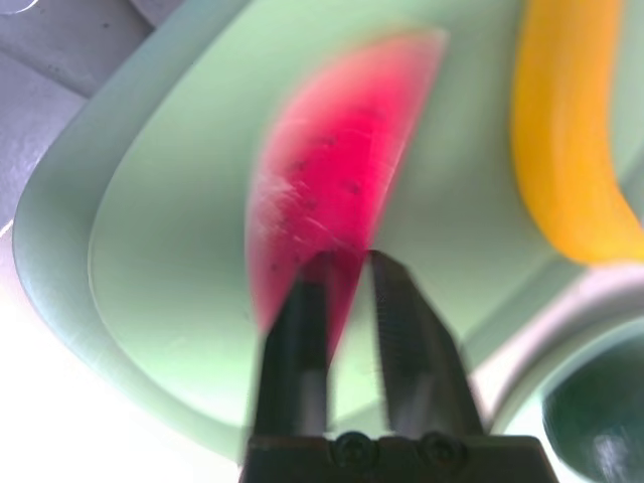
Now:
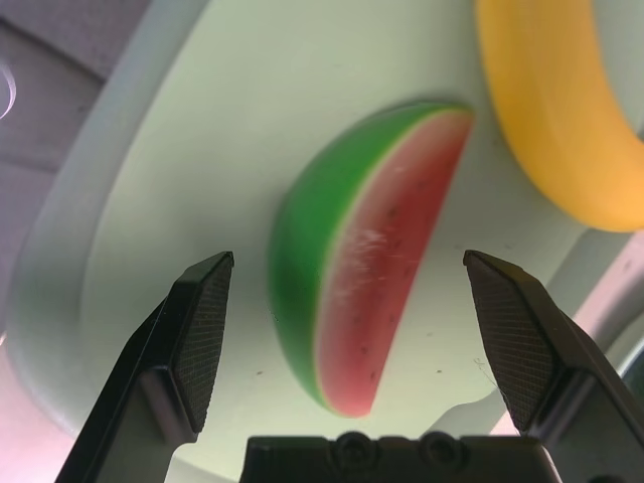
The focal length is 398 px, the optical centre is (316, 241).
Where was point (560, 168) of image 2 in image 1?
[551, 196]
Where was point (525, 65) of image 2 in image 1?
[548, 101]
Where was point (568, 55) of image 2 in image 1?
[584, 102]
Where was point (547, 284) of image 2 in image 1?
[510, 293]
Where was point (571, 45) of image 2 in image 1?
[589, 94]
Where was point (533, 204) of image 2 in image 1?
[518, 222]
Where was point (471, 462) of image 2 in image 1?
on the gripper
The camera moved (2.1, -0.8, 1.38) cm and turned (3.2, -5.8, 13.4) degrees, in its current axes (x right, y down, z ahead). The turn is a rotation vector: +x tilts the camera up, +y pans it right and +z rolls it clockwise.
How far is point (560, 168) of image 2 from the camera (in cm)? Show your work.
Match in image 1: (551, 196)
Lens distortion: small
With the camera's turn undone = (551, 196) rotated by (-3.2, 5.8, -13.4) degrees = (590, 155)
Parallax in x = 590 - 560 = 30 px
Pixels from centre = 590 - 316 = 274 px
Depth = (focal length · move right - pixels from centre · move ahead) / parallax = (398 · 2.1 - 274 · 1.38) / 30 = (835.8 - 378.12) / 30 = 457.68 / 30 = 15.3 cm
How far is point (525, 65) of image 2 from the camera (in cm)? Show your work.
Match in image 1: (548, 101)
Lens distortion: small
With the camera's turn undone = (548, 101) rotated by (-3.2, 5.8, -13.4) degrees = (560, 61)
Parallax in x = 560 - 525 = 35 px
Pixels from centre = 560 - 316 = 244 px
Depth = (focal length · move right - pixels from centre · move ahead) / parallax = (398 · 2.1 - 244 · 1.38) / 35 = (835.8 - 336.72) / 35 = 499.08 / 35 = 14.3 cm
